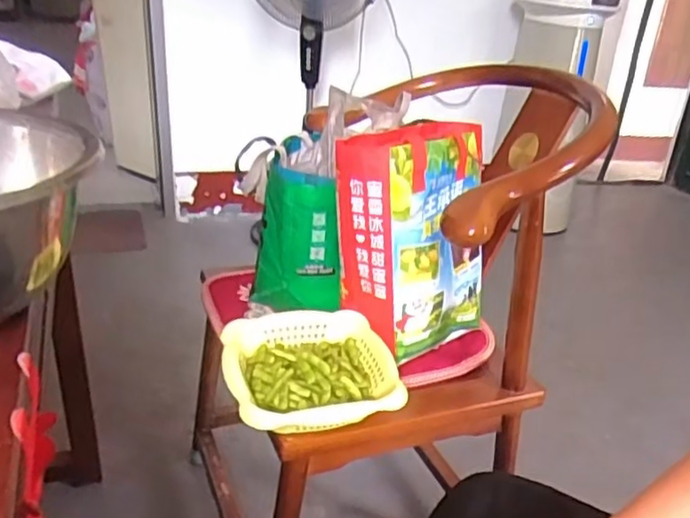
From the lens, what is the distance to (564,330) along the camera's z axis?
1.88 metres

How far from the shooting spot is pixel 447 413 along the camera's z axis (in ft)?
2.81

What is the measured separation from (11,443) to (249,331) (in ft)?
1.78

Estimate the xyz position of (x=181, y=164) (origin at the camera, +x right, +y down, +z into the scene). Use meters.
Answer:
(-0.636, -0.369, 2.679)

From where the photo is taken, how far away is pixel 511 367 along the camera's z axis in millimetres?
899

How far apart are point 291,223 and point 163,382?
0.76 metres

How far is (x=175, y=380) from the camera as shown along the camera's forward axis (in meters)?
1.55

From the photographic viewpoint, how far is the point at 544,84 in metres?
1.02

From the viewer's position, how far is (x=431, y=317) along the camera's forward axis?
2.992 ft

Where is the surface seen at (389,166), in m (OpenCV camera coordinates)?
(0.059, -0.114, 0.804)

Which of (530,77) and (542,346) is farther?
(542,346)

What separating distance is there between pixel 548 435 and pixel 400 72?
1556 millimetres

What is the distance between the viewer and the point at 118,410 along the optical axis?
1.41m

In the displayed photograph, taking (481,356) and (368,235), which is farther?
(481,356)

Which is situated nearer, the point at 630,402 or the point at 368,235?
the point at 368,235

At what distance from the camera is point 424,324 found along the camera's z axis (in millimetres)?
907

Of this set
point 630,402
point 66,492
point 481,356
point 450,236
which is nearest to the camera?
point 450,236

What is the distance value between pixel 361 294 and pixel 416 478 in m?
0.57

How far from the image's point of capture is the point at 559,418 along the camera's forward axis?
1.43 m

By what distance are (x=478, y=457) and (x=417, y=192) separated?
1.965 feet

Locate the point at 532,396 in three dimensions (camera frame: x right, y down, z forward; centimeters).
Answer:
(27.8, 20.3, 90.2)

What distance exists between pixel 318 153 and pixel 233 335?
0.34m

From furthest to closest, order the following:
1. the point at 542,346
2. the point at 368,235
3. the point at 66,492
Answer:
the point at 542,346
the point at 66,492
the point at 368,235
